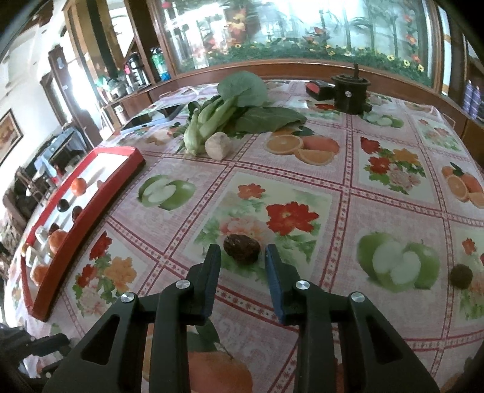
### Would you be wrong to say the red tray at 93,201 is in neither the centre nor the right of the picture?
No.

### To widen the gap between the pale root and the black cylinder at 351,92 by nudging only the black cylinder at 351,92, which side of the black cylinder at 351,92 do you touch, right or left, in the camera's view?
Left.

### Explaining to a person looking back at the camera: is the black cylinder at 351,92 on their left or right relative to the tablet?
Left.

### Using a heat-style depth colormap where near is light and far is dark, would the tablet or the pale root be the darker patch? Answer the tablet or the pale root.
The tablet.

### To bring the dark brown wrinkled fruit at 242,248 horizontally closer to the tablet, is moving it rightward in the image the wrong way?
Yes.

